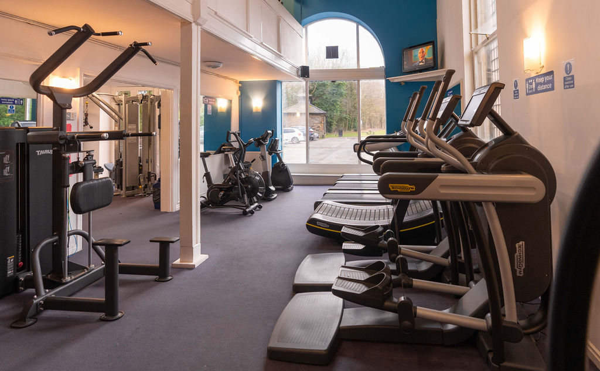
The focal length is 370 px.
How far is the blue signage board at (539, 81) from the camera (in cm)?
248.0
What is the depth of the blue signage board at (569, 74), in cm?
209.4
